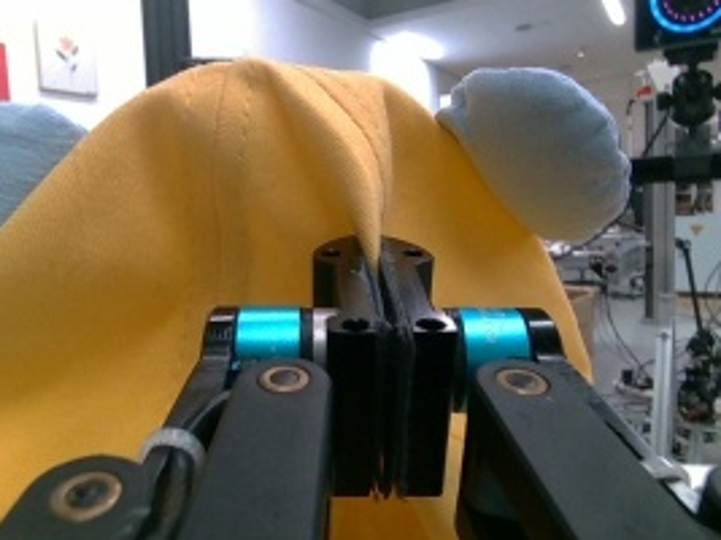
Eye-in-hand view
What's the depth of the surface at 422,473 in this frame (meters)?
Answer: Roughly 0.088 meters
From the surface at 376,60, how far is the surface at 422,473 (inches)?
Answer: Roughly 265.5 inches
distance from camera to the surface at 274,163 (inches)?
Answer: Roughly 5.3 inches
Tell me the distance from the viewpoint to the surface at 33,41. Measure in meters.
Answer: Roughly 3.210 meters
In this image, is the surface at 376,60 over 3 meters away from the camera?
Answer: Yes
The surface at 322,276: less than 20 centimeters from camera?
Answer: Yes
